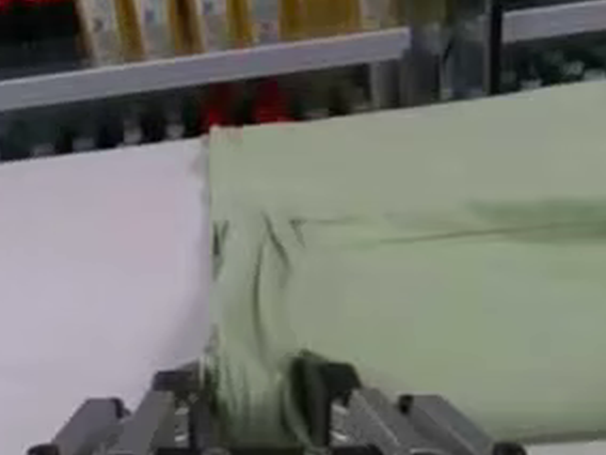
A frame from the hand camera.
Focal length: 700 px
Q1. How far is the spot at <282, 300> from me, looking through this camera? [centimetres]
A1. 27.9

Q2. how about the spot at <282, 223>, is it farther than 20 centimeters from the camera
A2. Yes

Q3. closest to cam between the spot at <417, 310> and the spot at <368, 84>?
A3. spot at <417, 310>

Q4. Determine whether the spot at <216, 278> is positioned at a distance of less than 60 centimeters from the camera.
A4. Yes

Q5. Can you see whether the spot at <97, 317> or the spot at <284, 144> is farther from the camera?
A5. spot at <284, 144>

